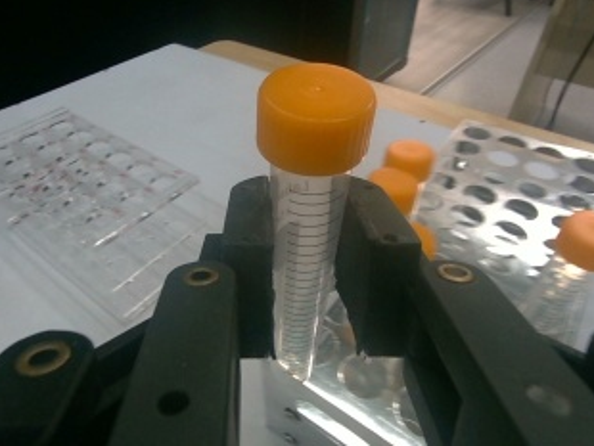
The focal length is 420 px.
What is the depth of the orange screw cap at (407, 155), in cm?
17.0
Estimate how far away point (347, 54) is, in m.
1.55
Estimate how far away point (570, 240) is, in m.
0.15
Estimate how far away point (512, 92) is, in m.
2.10
